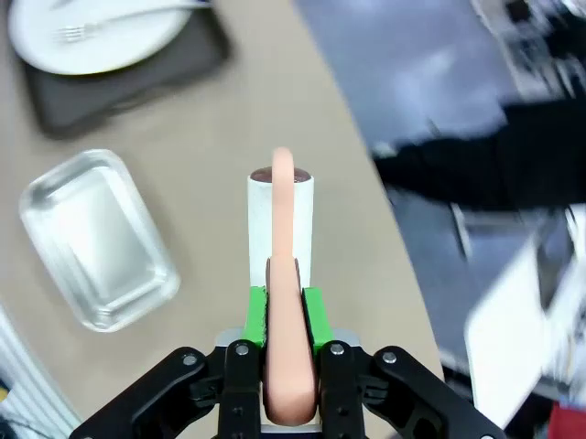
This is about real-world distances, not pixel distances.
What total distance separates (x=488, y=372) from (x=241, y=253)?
772 mm

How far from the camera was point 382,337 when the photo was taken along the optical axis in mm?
542

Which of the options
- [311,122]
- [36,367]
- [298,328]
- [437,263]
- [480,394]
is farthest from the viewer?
[437,263]

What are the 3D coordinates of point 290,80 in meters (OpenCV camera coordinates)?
(-0.005, -0.216, 0.466)

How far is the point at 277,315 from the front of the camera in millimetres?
126

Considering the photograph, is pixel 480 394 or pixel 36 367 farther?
pixel 480 394

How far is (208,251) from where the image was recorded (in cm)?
42.0

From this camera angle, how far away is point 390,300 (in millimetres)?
548

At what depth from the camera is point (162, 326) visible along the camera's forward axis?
39.5 centimetres

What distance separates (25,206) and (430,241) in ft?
6.044

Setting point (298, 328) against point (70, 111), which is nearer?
point (298, 328)

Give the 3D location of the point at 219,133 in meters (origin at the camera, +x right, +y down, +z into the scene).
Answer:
(-0.100, -0.122, 0.423)

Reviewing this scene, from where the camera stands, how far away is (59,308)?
33.7 cm

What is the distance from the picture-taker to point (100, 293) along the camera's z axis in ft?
1.184

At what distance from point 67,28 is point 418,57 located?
6.561 ft

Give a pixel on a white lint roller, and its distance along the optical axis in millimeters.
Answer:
(280, 220), 171 millimeters

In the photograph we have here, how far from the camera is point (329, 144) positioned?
19.46 inches

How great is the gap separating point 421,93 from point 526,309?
1.428 metres
